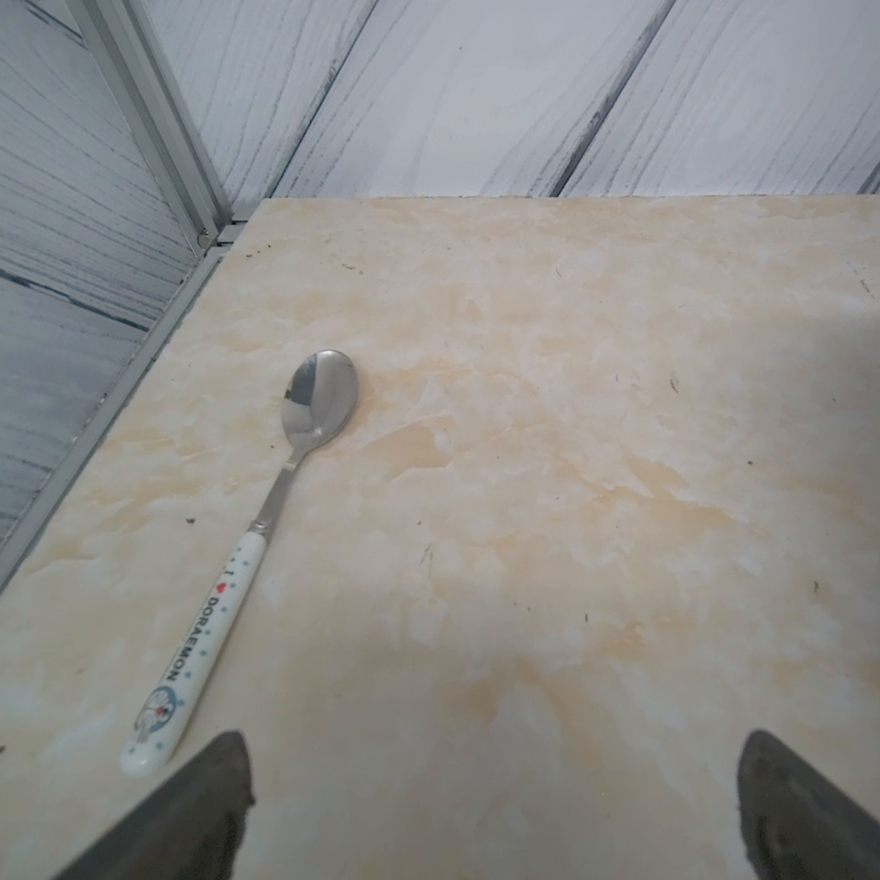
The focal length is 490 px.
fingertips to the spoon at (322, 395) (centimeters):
17.1
